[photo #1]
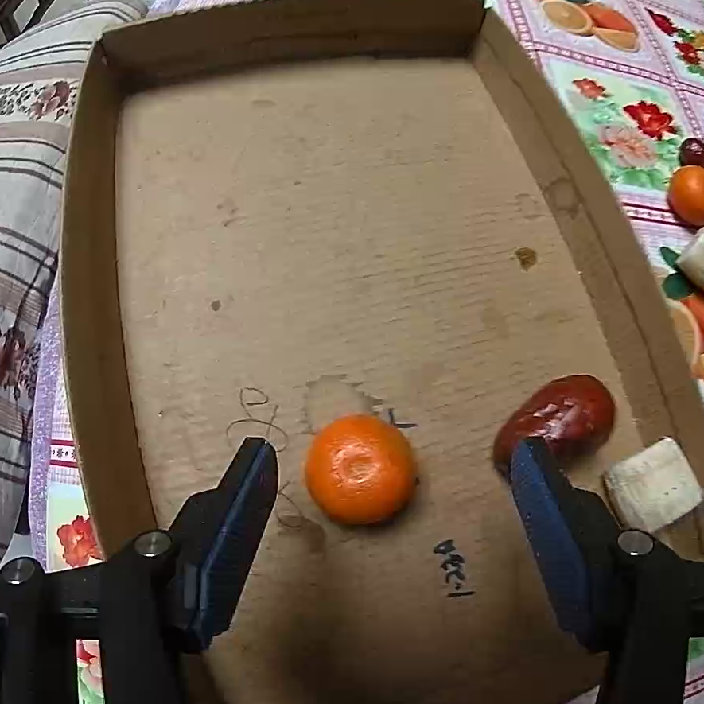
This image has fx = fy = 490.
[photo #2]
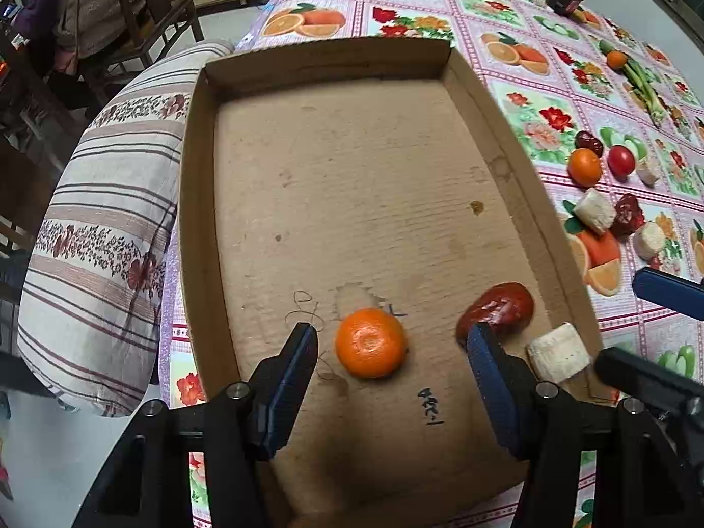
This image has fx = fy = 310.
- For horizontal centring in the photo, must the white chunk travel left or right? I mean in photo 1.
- Left.
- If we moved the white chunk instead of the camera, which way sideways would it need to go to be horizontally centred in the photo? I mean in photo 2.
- Left.
